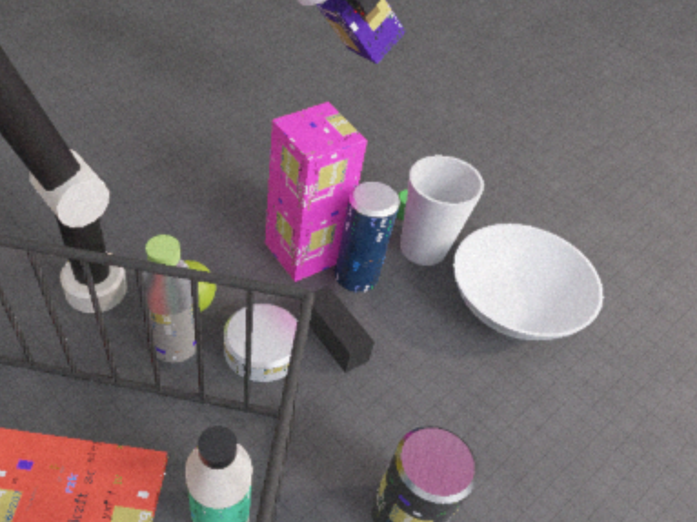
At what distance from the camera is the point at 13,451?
1.894ft

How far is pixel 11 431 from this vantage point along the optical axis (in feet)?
1.936

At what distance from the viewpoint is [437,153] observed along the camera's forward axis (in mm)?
979

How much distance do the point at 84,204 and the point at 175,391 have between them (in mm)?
209

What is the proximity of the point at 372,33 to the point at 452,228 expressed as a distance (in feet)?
0.766

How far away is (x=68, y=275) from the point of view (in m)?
0.698

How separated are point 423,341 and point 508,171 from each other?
0.338m

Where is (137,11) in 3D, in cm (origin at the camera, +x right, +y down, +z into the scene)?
(-37.2, -43.9, 114.1)

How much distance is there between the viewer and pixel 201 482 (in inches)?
19.02

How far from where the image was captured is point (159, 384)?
0.639 metres

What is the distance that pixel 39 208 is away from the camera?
80.5cm

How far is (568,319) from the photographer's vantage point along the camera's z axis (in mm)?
777

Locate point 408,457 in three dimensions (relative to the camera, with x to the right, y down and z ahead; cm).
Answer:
(4.8, 15.7, 52.1)

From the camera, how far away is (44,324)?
69.1cm

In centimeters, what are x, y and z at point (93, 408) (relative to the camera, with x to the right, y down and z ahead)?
(-26.1, 15.1, 63.4)

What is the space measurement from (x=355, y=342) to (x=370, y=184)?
0.558 feet
